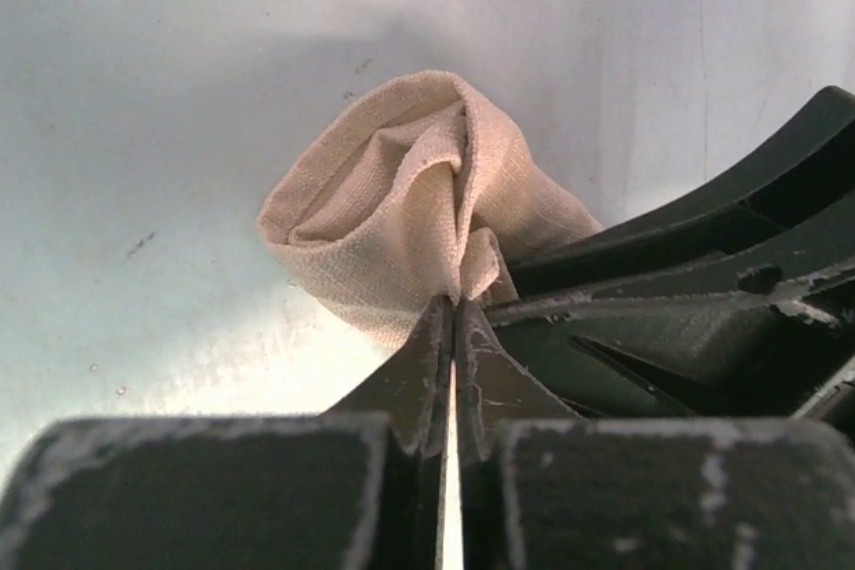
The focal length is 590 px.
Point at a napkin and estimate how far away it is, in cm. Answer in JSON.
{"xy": [391, 205], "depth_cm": 13.4}
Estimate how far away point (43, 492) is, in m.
0.031
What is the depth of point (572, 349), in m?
0.149
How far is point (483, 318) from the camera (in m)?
0.125
